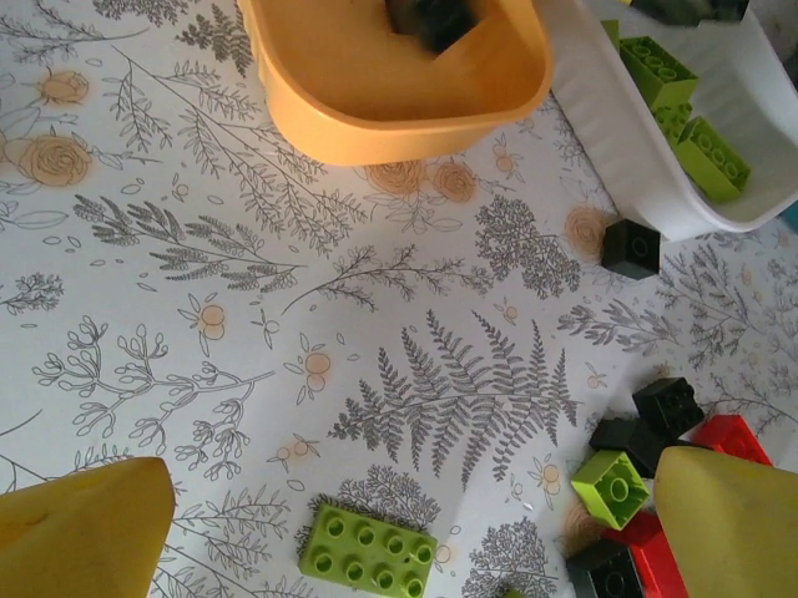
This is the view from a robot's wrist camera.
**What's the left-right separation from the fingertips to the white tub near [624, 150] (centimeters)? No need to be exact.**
Right 14 cm.

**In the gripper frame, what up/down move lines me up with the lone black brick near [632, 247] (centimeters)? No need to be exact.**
Down 4 cm.

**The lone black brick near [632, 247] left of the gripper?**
Nope.

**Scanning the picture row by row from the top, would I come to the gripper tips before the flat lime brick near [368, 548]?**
Yep.

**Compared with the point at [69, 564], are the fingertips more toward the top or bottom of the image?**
Top.

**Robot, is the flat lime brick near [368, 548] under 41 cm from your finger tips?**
Yep.

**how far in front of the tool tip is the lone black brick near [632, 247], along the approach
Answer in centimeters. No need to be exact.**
Roughly 24 cm.

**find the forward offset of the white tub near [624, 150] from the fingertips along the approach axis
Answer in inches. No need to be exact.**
Roughly 10 in.

